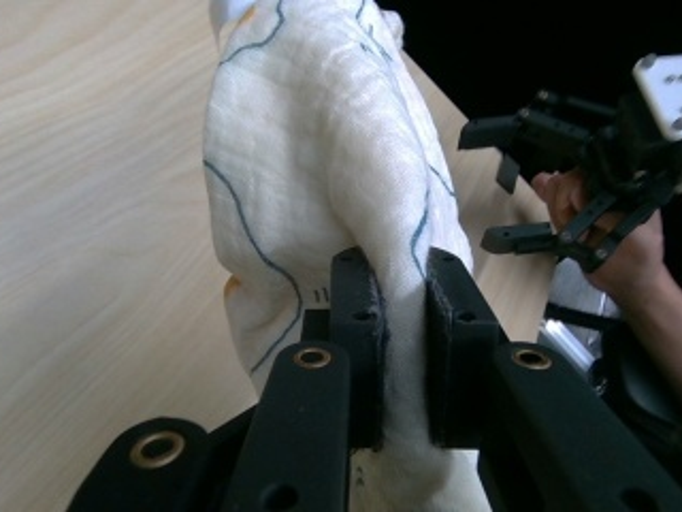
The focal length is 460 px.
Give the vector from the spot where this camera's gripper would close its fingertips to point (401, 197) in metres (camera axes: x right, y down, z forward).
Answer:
(-0.001, -0.019, -0.024)

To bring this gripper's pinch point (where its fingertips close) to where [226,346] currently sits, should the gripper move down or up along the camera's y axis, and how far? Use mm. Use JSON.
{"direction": "down", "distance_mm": 36}

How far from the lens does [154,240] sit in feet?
0.74

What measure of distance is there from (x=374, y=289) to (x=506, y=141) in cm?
28.4

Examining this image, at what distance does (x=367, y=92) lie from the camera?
9.5 cm

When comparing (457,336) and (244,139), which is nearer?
(457,336)

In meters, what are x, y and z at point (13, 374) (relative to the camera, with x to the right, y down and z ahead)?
(-0.123, 0.045, 0.176)

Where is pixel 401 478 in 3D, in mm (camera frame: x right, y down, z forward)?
(11, 41, 84)

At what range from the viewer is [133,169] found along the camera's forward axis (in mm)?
236

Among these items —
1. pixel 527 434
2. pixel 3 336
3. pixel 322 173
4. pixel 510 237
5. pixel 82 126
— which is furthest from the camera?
pixel 510 237

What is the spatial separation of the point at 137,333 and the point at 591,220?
268 millimetres

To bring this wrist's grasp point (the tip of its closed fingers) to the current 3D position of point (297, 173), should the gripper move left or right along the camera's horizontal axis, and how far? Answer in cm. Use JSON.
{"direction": "left", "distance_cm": 2.2}

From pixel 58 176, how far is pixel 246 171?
0.513 ft

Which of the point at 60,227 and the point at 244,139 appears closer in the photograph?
the point at 244,139

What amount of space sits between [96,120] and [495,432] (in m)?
0.24

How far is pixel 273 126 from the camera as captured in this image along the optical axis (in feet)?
0.35

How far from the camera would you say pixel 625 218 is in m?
0.29

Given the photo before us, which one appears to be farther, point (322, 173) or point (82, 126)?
point (82, 126)

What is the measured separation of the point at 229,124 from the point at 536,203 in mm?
396

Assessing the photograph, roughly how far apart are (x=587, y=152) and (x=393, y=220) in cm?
27.8

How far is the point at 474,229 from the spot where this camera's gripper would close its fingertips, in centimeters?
27.5

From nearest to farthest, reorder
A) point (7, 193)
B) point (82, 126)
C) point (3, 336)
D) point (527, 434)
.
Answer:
point (527, 434) → point (3, 336) → point (7, 193) → point (82, 126)

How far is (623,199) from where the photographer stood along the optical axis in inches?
11.61

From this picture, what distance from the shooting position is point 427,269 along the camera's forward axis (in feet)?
0.30

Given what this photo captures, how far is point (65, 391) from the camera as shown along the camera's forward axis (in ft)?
0.60

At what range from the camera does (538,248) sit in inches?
11.39

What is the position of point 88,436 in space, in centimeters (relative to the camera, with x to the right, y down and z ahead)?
(-9.8, 7.0, 18.1)
